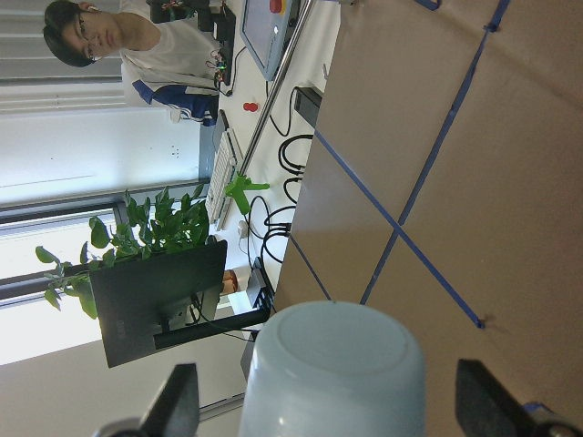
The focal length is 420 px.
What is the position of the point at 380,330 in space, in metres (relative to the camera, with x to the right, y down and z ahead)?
(0.029, 0.037, 0.139)

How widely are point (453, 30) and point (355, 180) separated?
0.809 ft

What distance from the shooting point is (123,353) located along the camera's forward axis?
118.2 centimetres

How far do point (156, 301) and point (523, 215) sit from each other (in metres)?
0.913

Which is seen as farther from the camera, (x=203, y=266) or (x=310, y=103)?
(x=203, y=266)

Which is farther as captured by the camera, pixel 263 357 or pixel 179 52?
pixel 179 52

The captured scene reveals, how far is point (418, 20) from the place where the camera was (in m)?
0.461

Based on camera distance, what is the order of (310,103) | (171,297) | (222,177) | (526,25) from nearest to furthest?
(526,25)
(310,103)
(171,297)
(222,177)

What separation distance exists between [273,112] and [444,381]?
0.683m

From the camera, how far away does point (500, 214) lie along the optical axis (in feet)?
1.347

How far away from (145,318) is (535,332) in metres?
0.948

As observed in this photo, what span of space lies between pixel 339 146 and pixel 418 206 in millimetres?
181

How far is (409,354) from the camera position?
130 millimetres

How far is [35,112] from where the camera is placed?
3211mm

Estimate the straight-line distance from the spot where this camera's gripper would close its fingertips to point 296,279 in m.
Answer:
0.712

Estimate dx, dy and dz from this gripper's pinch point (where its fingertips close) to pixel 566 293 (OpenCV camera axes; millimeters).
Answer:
(224, 7, 205)

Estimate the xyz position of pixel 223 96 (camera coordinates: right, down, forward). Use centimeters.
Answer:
(-21.4, -37.3, 130.0)

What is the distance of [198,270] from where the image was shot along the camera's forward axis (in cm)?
107.1

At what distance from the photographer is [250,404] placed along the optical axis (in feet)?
0.460

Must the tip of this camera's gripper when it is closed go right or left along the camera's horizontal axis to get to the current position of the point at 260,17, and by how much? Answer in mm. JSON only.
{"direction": "left", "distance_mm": 84}

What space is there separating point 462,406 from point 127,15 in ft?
5.060

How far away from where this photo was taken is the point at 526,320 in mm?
404

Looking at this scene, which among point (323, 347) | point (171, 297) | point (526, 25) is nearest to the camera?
point (323, 347)

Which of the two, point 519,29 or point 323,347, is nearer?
point 323,347

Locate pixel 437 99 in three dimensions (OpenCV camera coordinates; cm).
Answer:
(15.5, -12.8, 45.6)

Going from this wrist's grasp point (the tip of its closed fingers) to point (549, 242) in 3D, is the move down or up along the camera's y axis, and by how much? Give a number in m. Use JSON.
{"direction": "up", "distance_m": 0.036}

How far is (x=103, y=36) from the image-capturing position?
51.56 inches
